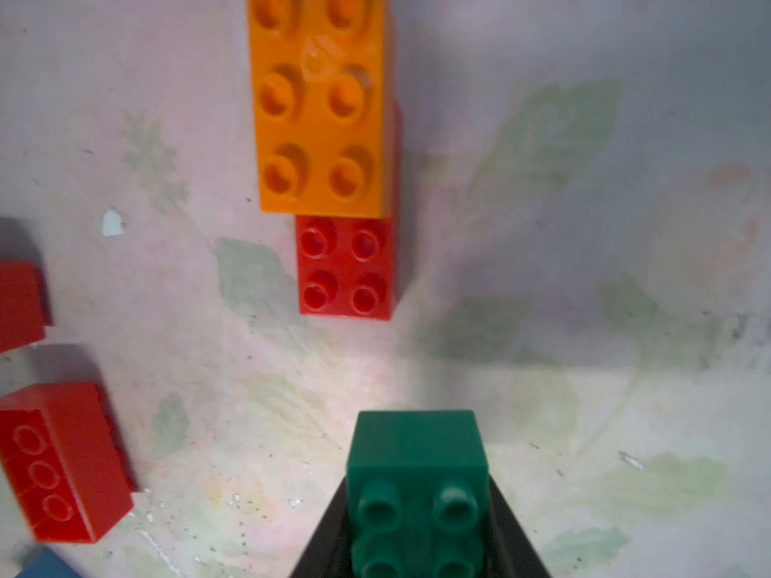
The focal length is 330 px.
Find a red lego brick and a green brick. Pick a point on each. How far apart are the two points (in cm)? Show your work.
Red lego brick: pixel (48, 426), depth: about 13.1 cm
Green brick: pixel (418, 464), depth: about 7.4 cm
Gap in the image plane: about 14.8 cm
Depth gap = 13.1 - 7.4 = 5.7 cm
Distance = sqrt(gap in the image plane^2 + depth gap^2) = sqrt(14.8^2 + 5.7^2) = 15.9 cm
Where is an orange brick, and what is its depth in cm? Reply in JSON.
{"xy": [322, 45], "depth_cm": 7.6}
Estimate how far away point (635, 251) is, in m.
0.12
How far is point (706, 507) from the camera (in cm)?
13.7
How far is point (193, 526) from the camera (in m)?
0.17
